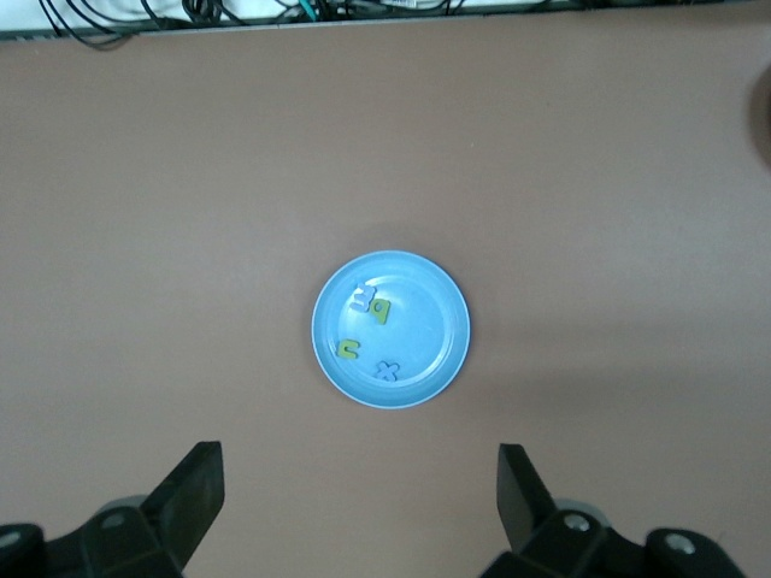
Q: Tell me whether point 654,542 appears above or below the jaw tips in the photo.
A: below
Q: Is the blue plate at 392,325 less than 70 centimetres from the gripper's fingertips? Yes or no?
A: yes
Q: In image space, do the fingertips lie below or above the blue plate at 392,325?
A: below
